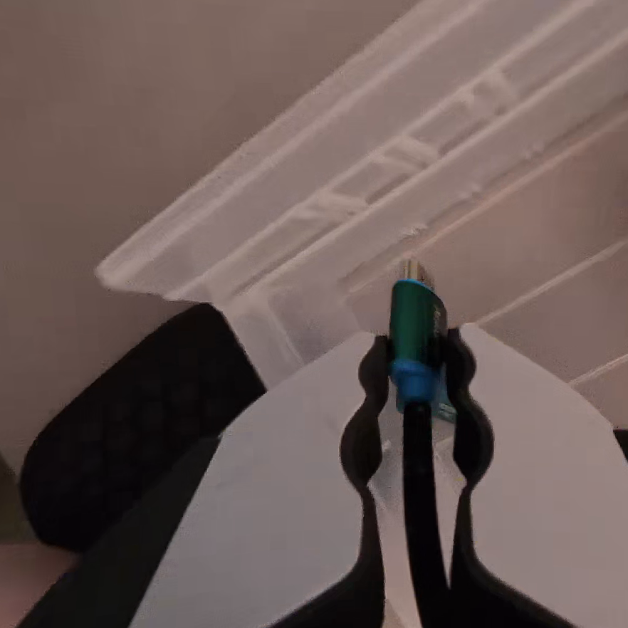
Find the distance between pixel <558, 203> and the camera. Around 183 millimeters
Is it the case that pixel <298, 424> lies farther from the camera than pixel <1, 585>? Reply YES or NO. NO
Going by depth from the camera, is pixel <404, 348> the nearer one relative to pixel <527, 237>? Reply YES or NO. YES
